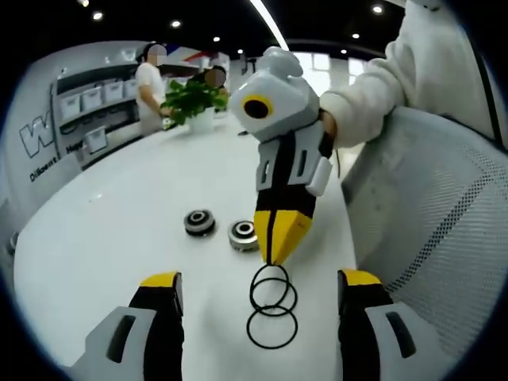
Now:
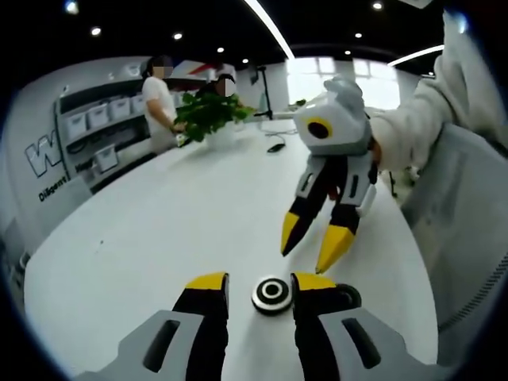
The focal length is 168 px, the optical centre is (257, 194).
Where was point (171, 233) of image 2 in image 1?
[145, 191]
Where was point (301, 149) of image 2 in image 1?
hidden
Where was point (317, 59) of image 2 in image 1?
[312, 55]
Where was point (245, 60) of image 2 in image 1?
[240, 51]
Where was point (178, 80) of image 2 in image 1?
[171, 66]
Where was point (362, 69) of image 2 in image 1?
[357, 69]
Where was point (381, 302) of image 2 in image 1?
hidden
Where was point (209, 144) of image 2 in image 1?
[191, 128]
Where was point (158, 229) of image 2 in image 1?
[136, 189]
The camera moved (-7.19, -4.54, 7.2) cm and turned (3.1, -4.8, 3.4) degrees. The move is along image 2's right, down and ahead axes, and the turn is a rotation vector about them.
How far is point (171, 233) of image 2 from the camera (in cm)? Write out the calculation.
Same point in image 1: (145, 191)
Lens distortion: too large to triangulate
Estimated depth ≈ 26.6 cm
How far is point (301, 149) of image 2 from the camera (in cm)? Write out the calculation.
Same point in image 1: hidden, so can't triangulate
Estimated depth ≈ 60.2 cm
